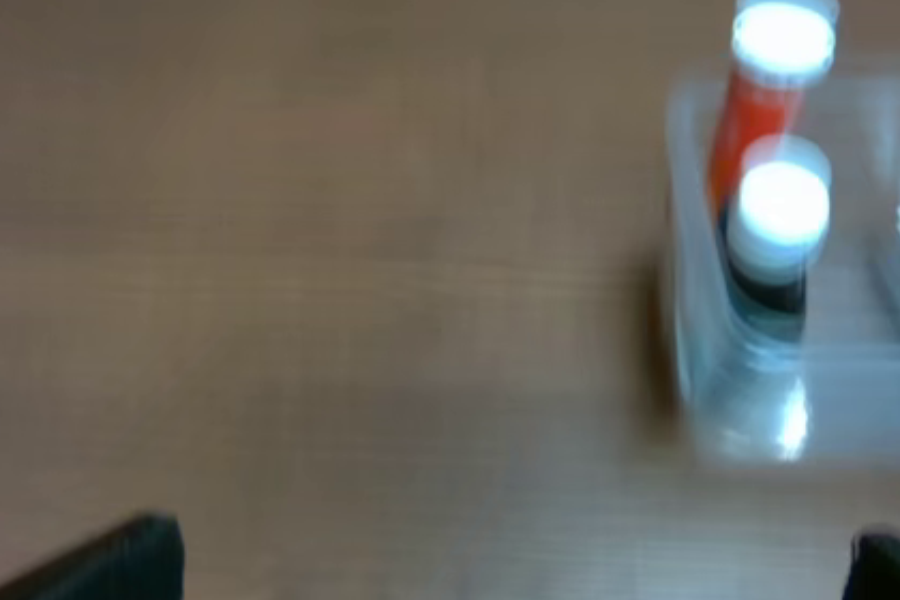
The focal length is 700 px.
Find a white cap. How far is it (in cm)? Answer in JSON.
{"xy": [778, 213], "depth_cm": 21.7}
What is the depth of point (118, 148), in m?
0.403
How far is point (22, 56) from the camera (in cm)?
45.6
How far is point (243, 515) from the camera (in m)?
0.280
